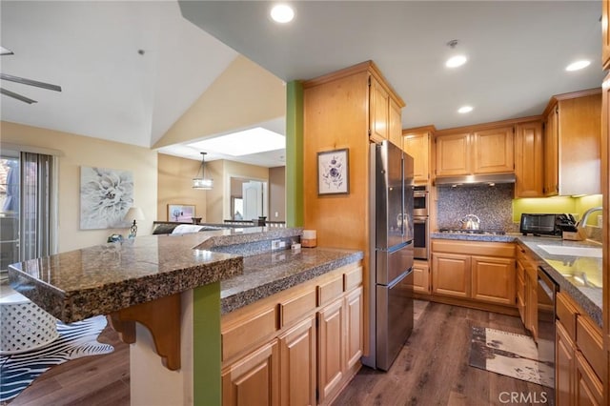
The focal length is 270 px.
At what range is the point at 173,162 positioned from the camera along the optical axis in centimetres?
668

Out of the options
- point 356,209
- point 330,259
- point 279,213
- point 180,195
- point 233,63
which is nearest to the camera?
point 330,259

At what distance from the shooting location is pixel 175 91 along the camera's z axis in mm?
4543

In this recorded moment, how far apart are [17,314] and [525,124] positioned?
5.60m

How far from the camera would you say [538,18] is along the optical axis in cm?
162

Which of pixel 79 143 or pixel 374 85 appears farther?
pixel 79 143

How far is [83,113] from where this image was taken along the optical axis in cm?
423

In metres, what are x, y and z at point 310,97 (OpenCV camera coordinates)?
(0.05, -0.95, 2.46)

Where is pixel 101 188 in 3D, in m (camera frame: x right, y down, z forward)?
(-3.57, -0.26, 4.77)

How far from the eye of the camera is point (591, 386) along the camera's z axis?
102 centimetres

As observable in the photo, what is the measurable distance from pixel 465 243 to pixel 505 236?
41 centimetres

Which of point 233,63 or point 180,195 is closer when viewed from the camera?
point 233,63

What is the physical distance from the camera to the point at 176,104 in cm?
477

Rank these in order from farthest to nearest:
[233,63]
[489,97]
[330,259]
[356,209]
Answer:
1. [233,63]
2. [489,97]
3. [356,209]
4. [330,259]

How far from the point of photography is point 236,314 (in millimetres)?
1050

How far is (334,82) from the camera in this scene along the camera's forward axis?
232cm

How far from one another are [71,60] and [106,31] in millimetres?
660

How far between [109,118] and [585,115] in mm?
6216

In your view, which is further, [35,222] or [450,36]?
[35,222]

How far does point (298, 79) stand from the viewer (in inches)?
95.3

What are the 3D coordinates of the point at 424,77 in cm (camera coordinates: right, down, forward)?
(103, -108, 235)

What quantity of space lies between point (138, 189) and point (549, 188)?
21.0 ft

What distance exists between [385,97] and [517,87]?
1227 mm
